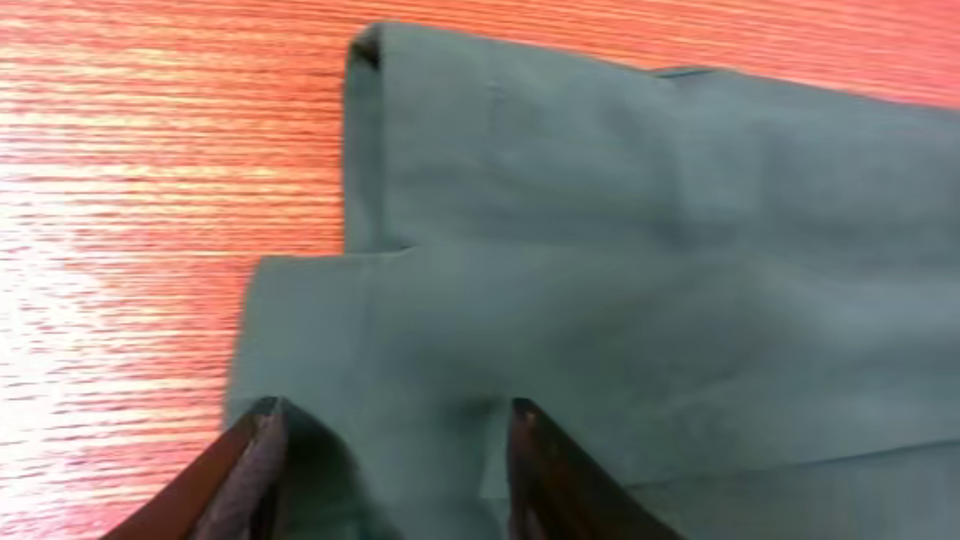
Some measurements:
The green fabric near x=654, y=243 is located 3 inches from the end effector's fingertips.
